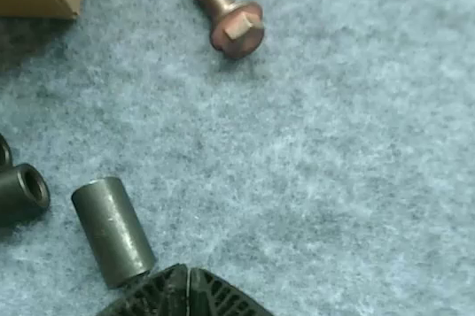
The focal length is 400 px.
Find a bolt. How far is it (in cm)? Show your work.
Position in the image: (237, 28)
Endpoints: (212, 23), (259, 7)
Size in pixels = sqrt((259 - 212)**2 + (23 - 7)**2) = 50 px
True size ~ 1.7 cm
Depth = focal length * true size / size in pixels = 400 * 1.7 / 50 = 13.6 cm
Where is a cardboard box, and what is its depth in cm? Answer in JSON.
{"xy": [49, 2], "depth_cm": 14.3}
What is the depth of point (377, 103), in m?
0.14
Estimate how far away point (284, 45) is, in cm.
14.6
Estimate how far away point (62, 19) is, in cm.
15.7
